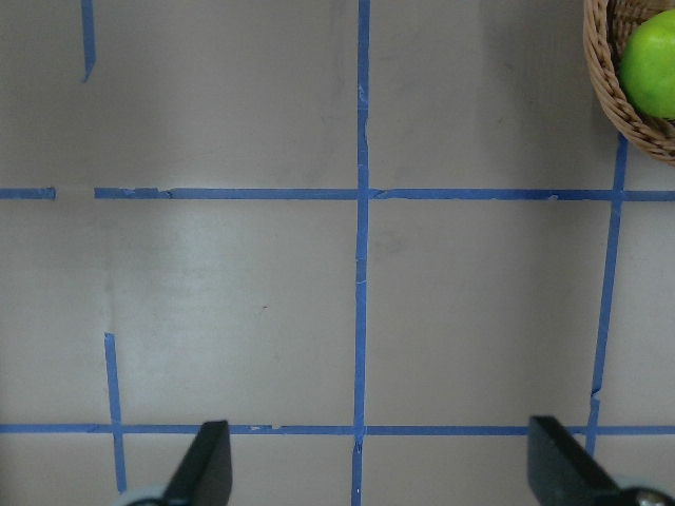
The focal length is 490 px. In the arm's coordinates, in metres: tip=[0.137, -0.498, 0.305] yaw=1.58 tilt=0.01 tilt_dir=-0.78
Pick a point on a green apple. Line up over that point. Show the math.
Green apple: at (648, 62)
Going straight down, the gripper lands at: (356, 275)
Error right in the image ≈ 0.218 m
Error up in the image ≈ 0.170 m
Image right, in the arm's axes = (cos(yaw), sin(yaw)) = (cos(1.58), sin(1.58)) = (-0.009, 1.000)
Image up, in the arm's axes = (-sin(yaw), cos(yaw)) = (-1.000, -0.009)
Move = error right · image right + error up · image up = 0.218 · (-0.009, 1.000) + 0.170 · (-1.000, -0.009) = (-0.172, 0.216) m
New position = tip + move = (0.137, -0.498) + (-0.172, 0.216) = (-0.035, -0.282) m
Distance to move = √((-0.172)² + 0.216²) = 0.276 m
Lined up to begin with (within 0.02 m)? 0.276 ≥ 0.02, so no
